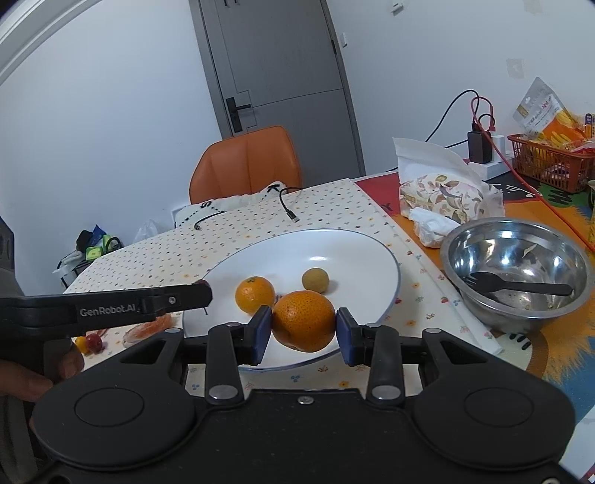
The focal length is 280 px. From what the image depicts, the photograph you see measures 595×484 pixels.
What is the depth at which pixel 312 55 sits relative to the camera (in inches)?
59.90

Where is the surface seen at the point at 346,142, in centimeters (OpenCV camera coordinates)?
(28.2, -71.0, 181.4)

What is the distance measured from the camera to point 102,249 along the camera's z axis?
159.8 centimetres

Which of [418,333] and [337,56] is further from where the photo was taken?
[337,56]

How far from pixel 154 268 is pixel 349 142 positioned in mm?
1659

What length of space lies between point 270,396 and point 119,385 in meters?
0.038

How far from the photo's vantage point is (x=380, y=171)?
163.0 cm

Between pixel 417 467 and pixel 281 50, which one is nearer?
pixel 417 467

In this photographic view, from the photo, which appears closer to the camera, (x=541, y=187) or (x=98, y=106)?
(x=541, y=187)

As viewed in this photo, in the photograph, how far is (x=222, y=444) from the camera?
4.1 cm

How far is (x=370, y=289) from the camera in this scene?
0.254 m

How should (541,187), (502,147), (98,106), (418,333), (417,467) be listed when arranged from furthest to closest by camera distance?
(98,106) > (502,147) > (541,187) > (418,333) > (417,467)

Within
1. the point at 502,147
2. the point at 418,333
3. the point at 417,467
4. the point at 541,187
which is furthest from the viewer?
the point at 502,147

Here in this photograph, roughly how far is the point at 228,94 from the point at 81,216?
1462 mm

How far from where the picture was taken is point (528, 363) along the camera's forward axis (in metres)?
0.149

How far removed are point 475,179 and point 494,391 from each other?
0.311 meters

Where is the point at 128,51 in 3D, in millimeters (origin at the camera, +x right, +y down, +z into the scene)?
(-1209, -1322, 1250)

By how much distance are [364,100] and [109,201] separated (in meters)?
1.890

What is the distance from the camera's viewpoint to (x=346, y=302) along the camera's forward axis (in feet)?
0.853

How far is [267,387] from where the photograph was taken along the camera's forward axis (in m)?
0.199

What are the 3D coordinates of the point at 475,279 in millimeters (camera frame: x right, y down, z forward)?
(162, 32, 229)

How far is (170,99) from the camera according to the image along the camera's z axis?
4.874 feet

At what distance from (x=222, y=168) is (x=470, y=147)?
0.882 meters
